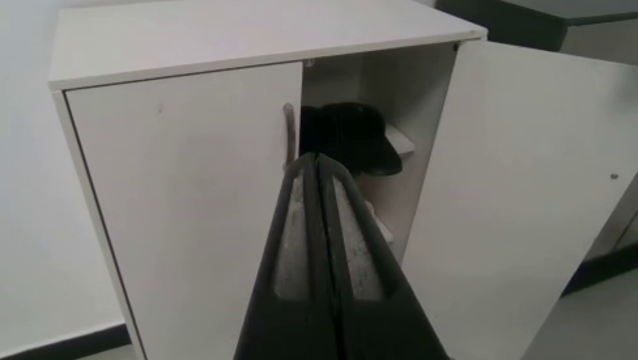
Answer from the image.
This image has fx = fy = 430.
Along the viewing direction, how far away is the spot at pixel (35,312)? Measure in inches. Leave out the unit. 28.5
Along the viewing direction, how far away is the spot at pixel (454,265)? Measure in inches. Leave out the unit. 26.0
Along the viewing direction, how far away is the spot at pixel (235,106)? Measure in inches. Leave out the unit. 15.7
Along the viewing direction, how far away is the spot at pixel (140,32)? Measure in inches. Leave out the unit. 16.6
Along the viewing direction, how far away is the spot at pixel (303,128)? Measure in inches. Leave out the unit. 23.7
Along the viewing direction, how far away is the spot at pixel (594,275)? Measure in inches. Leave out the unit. 46.0
